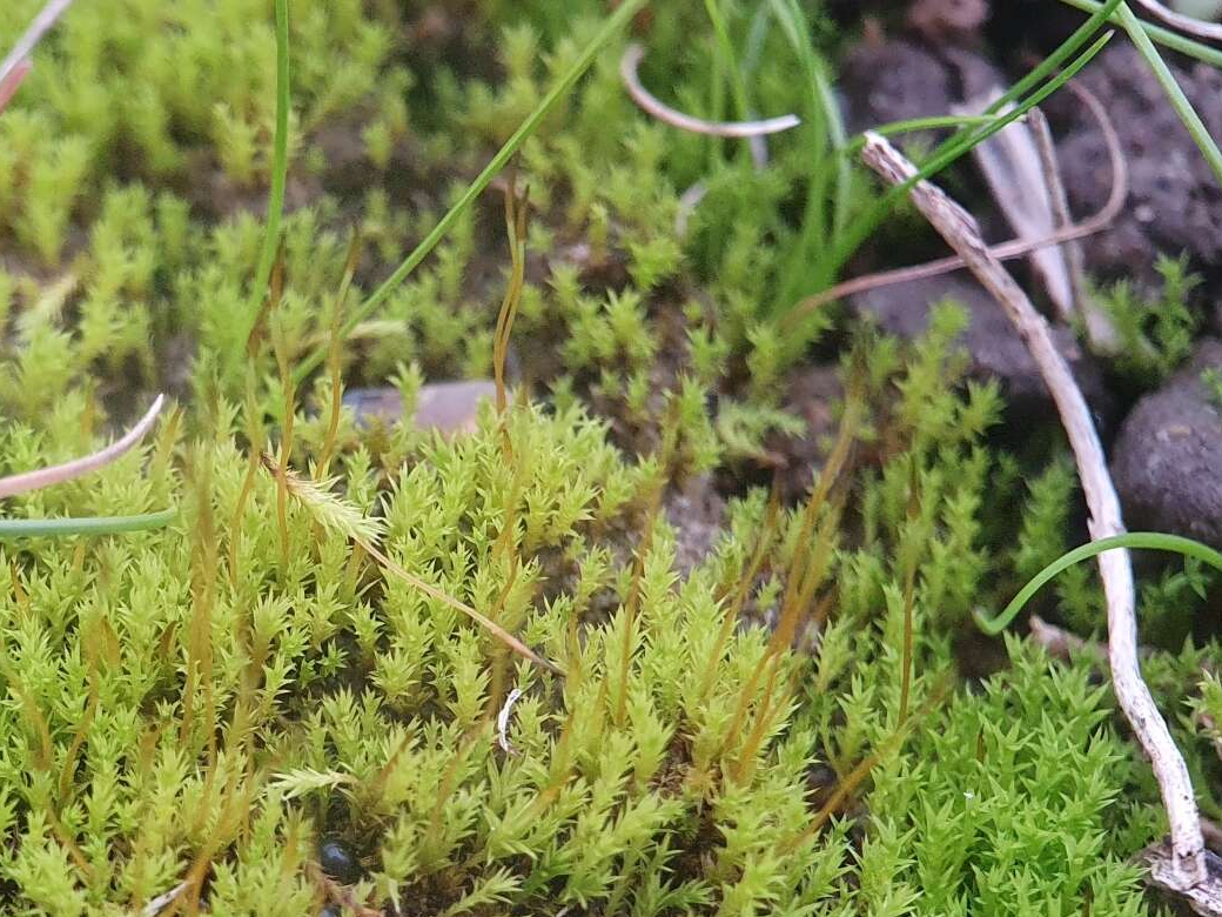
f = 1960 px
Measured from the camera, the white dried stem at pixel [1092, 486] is 0.095 meters away.
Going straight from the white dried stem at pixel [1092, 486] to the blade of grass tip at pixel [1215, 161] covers 0.017 meters.
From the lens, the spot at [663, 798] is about 0.086 meters away.
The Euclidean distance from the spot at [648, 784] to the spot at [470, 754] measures 0.008 meters.
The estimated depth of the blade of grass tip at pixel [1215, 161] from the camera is 0.086 meters.
